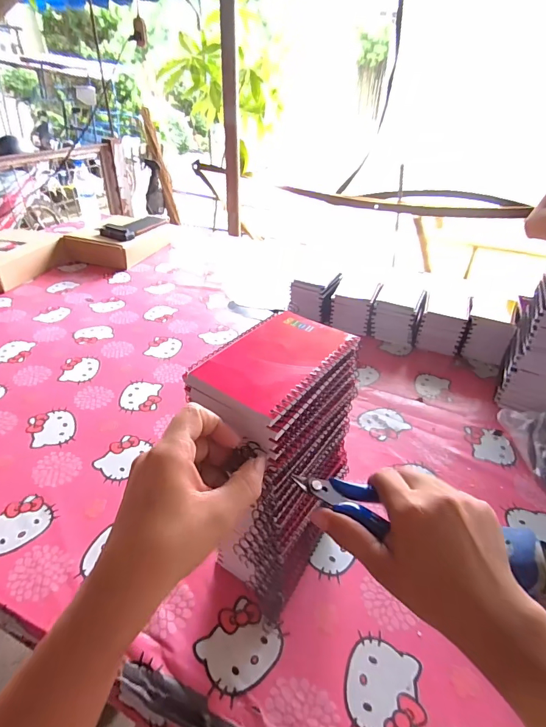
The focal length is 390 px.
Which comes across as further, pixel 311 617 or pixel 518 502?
pixel 518 502

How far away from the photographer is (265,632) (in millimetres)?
404

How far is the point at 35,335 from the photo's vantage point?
0.851 m

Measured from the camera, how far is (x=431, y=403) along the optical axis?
0.724m

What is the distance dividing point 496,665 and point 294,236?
2068 millimetres

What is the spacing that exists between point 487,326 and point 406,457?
37.0 centimetres

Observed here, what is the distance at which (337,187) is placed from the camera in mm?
1922

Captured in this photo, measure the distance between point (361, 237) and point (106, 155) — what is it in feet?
4.019

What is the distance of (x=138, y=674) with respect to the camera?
37.1cm

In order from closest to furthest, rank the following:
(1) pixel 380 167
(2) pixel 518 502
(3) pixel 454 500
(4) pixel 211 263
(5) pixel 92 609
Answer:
(5) pixel 92 609
(3) pixel 454 500
(2) pixel 518 502
(4) pixel 211 263
(1) pixel 380 167

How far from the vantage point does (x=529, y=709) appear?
0.211 meters

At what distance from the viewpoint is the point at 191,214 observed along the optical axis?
234.2 centimetres

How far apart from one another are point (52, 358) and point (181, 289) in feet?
1.320

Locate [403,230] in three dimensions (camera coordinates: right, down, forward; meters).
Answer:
(0.608, -0.620, 1.806)

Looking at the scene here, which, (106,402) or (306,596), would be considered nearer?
(306,596)

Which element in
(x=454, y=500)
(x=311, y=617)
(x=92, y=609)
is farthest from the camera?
(x=311, y=617)

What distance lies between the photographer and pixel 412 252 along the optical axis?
6.042 ft

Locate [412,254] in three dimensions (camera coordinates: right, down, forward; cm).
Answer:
(66.2, -51.7, 184.5)

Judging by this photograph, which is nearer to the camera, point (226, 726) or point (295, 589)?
point (226, 726)

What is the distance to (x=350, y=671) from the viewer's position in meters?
0.381

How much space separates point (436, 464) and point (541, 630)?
40.2cm

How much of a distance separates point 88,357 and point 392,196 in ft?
5.044

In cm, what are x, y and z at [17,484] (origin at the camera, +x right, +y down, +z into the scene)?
(-35.4, 16.9, 53.8)
